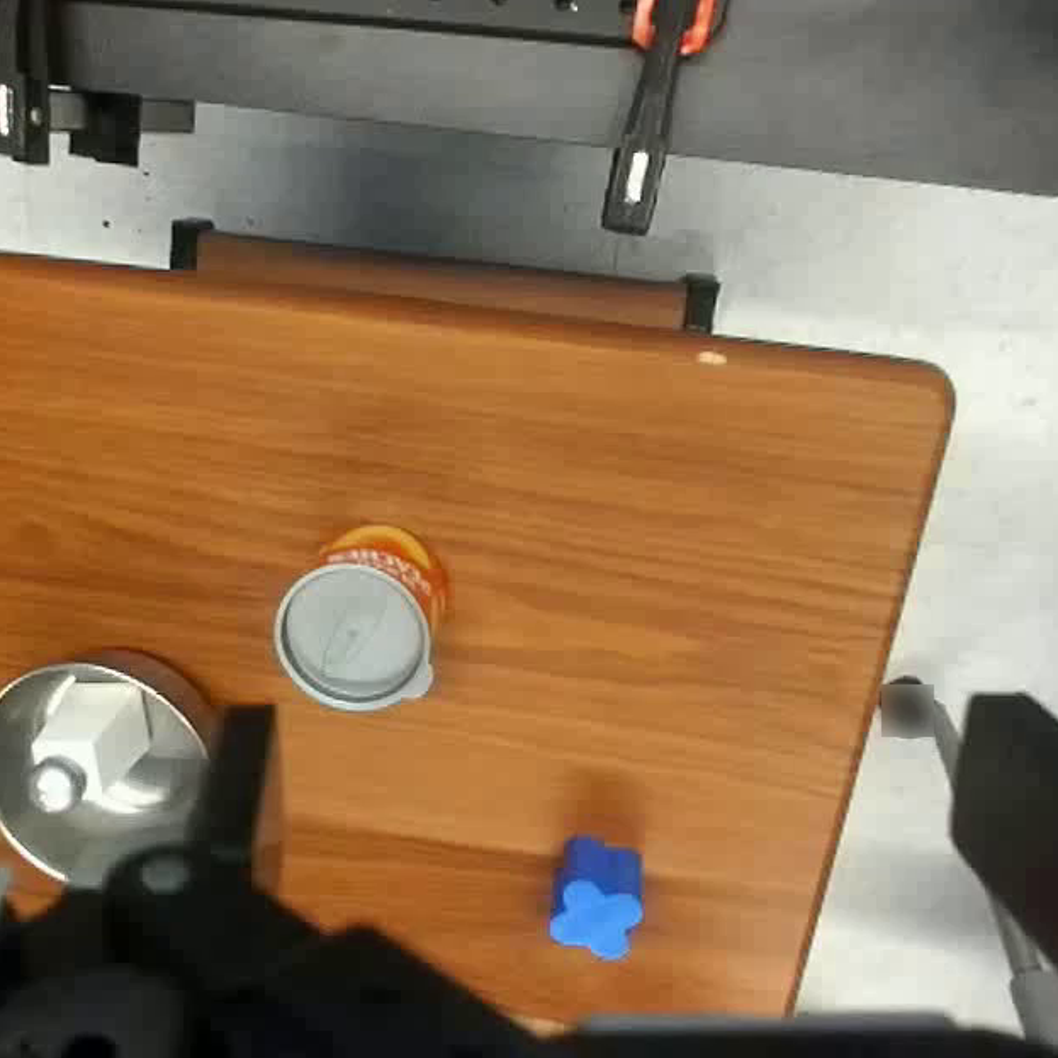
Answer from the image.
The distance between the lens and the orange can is 51.7 centimeters.
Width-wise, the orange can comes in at 6.5 centimeters.
